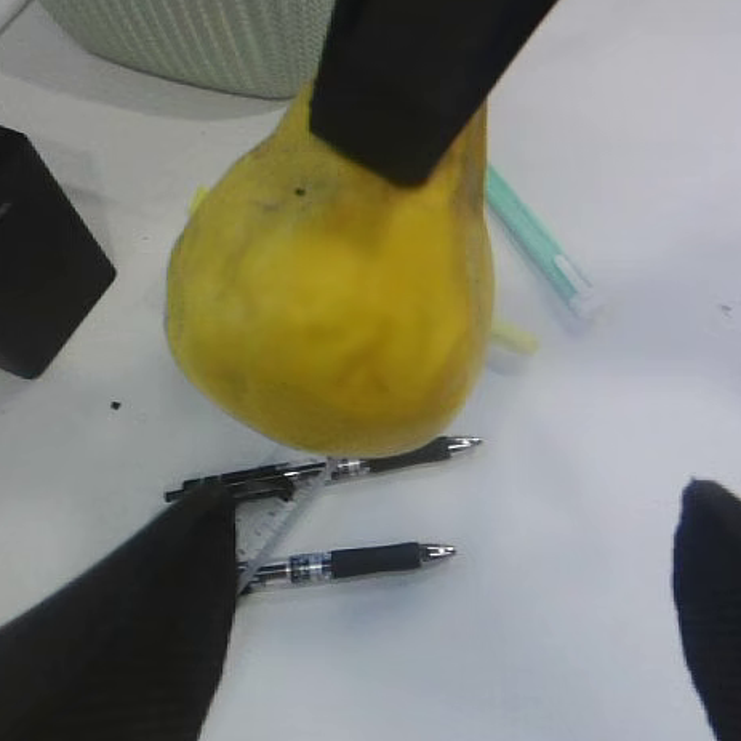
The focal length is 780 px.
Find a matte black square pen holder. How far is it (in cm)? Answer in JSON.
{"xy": [0, 237], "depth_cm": 34.4}
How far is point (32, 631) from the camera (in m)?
0.079
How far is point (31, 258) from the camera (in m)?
0.365
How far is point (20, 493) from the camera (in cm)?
36.7
